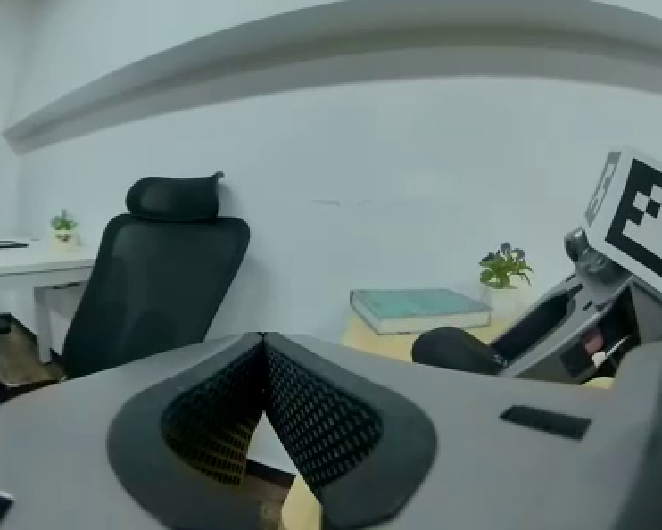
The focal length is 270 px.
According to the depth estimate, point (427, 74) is 0.619 m from the camera.
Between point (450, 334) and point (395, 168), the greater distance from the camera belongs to point (395, 168).
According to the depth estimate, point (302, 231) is 0.748 m from the camera.
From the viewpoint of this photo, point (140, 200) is 0.687 m away.
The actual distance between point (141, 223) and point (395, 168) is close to 0.760 m.
